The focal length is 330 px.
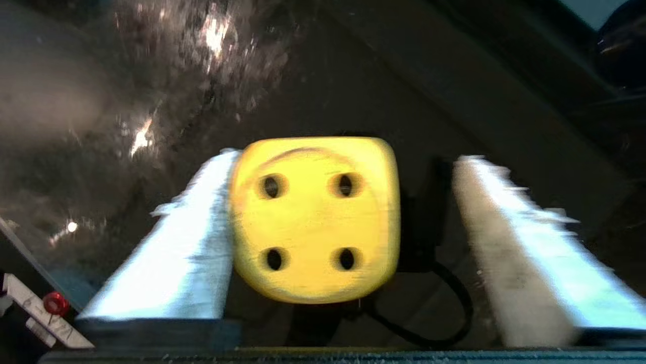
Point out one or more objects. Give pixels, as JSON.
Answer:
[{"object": "yellow die", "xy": [312, 220]}]

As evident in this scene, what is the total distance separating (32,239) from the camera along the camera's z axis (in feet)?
0.48

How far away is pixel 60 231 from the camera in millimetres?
144
